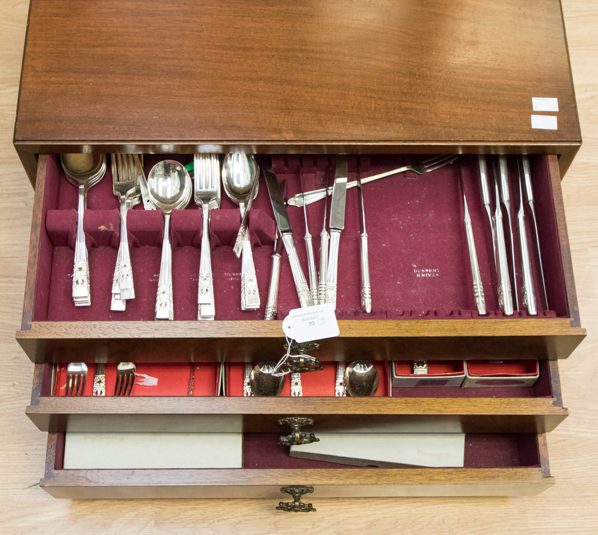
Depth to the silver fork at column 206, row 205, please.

42.8 in

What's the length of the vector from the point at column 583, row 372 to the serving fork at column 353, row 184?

14.7 in

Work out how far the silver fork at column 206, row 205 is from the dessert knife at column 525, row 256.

14.7 in

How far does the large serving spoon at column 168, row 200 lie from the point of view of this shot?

42.6 in

